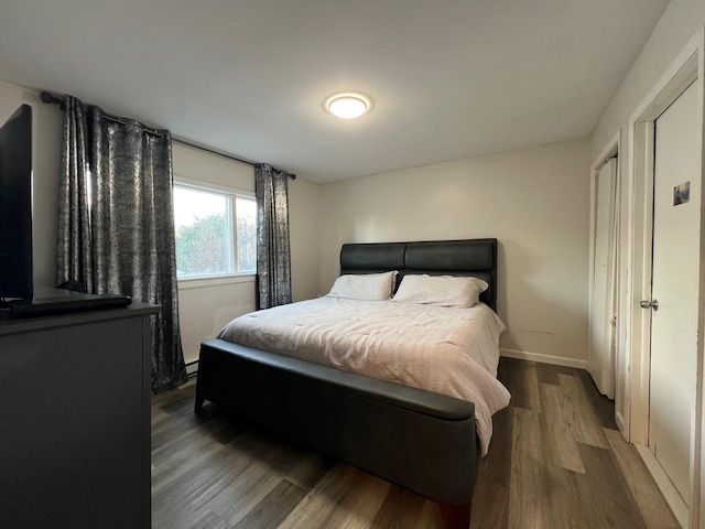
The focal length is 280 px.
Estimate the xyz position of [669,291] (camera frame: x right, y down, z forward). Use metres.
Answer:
(1.63, 0.14, 1.47)

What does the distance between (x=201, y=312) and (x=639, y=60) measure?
12.9 ft

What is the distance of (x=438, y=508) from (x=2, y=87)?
3.62 metres

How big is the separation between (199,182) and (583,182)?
3.89 metres

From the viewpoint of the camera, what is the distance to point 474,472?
1.25 metres

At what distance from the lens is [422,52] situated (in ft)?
5.25

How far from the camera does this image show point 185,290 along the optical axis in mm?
2893

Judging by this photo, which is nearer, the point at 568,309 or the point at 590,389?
the point at 590,389

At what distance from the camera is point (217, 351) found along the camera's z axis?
203 cm

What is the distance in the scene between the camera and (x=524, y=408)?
7.14 feet

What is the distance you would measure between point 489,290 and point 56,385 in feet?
10.6

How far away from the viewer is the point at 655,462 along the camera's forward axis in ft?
5.10

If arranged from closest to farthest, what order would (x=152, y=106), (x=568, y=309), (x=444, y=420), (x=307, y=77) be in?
(x=444, y=420) < (x=307, y=77) < (x=152, y=106) < (x=568, y=309)

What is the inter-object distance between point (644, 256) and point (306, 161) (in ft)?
10.3

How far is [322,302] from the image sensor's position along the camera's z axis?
3102 millimetres

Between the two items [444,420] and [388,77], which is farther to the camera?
[388,77]

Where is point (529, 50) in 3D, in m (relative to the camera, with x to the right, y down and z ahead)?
(0.99, -1.20, 1.59)

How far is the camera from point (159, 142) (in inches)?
102

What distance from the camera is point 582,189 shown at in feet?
9.28

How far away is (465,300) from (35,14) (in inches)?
130

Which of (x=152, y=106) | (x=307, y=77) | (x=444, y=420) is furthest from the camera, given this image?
(x=152, y=106)

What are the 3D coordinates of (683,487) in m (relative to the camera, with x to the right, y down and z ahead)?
(1.54, 1.03, 1.32)

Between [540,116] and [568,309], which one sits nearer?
[540,116]
